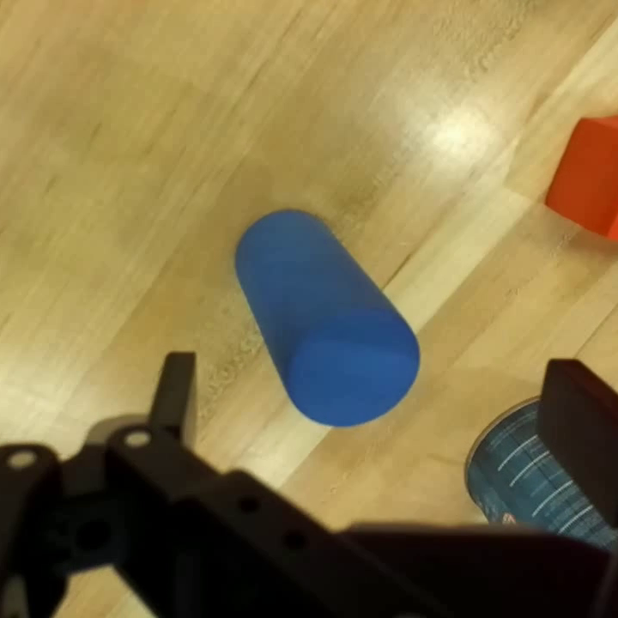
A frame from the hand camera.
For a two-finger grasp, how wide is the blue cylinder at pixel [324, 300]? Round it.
About 4 centimeters
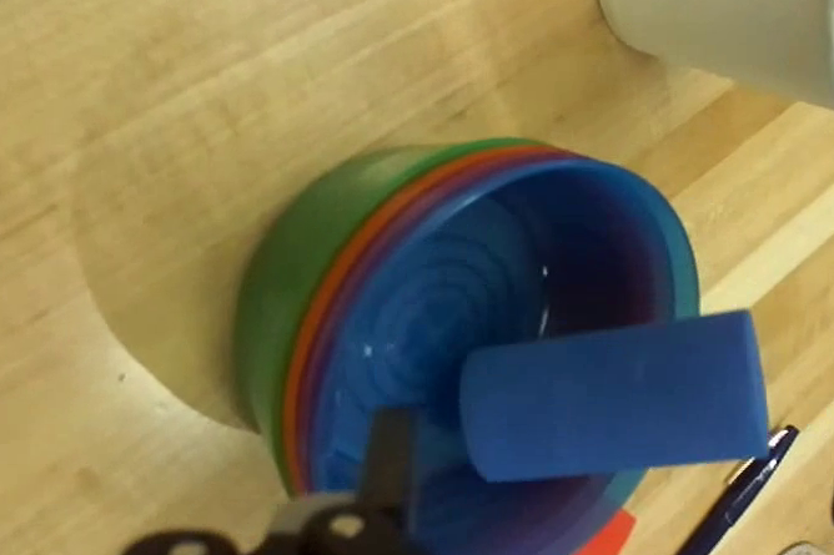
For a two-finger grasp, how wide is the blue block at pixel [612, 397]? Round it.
About 4 centimeters
